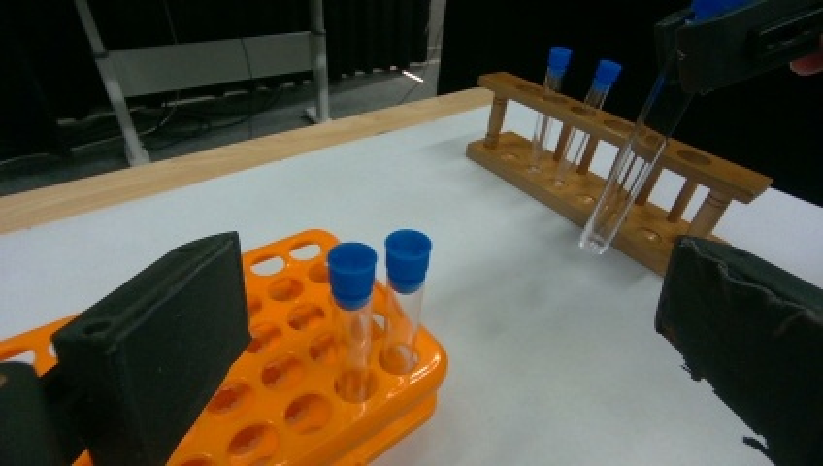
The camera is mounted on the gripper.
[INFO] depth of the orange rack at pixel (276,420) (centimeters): 16.3
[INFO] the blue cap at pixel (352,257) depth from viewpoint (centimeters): 13.9
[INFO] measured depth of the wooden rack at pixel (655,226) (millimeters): 347
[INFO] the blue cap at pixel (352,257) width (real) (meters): 0.014
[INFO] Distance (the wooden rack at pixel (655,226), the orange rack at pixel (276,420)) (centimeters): 32.3
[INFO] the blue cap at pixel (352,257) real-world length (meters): 0.022
